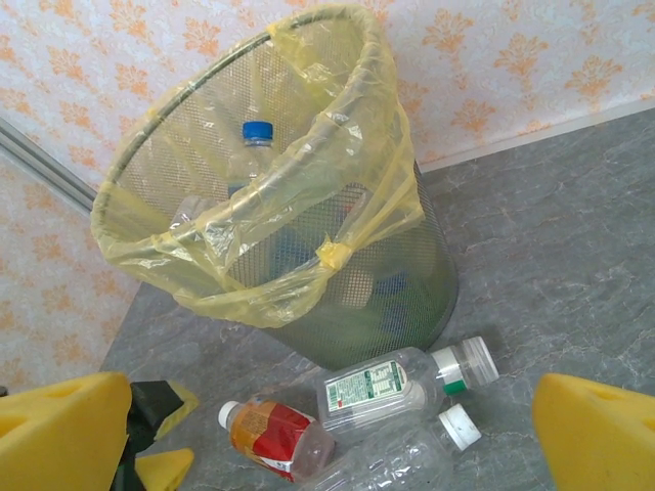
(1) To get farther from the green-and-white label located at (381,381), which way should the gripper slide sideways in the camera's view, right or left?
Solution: left
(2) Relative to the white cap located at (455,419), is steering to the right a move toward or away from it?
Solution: toward
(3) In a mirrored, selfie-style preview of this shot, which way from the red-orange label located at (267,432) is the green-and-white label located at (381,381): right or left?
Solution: left
